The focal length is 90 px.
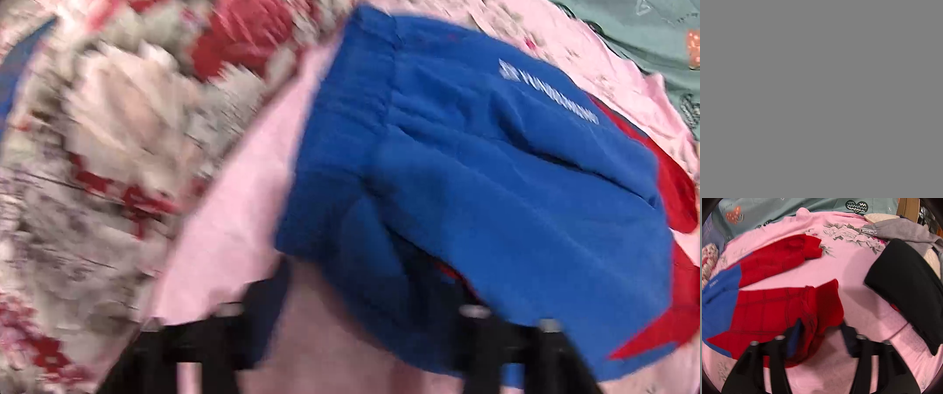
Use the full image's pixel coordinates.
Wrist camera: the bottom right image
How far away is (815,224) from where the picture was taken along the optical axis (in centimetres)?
26.9

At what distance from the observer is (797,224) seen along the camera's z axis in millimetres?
258

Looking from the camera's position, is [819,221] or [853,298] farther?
[819,221]

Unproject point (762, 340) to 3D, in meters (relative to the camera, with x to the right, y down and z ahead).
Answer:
(-0.085, 0.064, 0.103)

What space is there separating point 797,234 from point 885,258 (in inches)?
8.12

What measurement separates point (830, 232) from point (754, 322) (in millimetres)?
315

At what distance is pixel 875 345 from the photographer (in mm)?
68

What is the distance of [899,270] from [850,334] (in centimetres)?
12.9

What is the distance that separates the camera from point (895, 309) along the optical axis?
127 mm

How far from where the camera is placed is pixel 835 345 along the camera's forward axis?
11.0 cm

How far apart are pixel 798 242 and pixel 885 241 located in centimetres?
32.2

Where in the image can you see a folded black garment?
(905, 288)

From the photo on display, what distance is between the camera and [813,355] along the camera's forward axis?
103 mm

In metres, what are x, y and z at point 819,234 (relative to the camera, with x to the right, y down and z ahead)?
(-0.005, -0.194, 0.247)

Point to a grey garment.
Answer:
[898,231]

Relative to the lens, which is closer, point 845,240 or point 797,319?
point 797,319

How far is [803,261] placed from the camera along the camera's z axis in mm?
187

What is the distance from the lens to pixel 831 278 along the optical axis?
16.8 centimetres

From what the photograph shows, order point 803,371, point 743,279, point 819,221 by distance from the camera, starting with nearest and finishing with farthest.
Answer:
point 803,371
point 743,279
point 819,221
